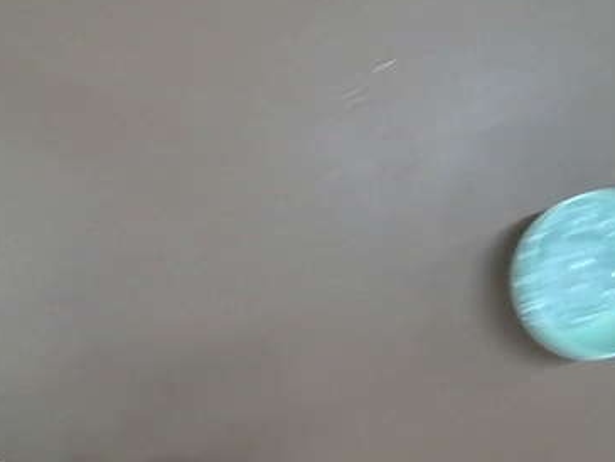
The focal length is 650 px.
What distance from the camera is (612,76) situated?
572 mm

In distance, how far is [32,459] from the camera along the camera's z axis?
54.6 cm

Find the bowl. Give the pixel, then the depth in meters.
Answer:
(602, 277), 0.539 meters

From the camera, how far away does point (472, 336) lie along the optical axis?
1.847 ft

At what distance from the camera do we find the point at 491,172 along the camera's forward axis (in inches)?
22.30

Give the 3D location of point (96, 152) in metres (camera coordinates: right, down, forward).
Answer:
(-0.176, -0.065, 0.552)

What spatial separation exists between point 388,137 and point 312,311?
16.2cm

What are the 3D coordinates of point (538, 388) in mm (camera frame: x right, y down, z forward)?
(204, 139, 564)

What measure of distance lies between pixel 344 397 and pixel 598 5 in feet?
1.328

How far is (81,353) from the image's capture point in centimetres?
54.9

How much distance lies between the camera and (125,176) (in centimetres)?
55.3

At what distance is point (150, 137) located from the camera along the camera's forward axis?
0.554 m

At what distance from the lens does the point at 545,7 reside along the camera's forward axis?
22.46 inches

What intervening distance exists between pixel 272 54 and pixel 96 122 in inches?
6.17

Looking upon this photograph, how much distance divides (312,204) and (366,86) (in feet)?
0.361
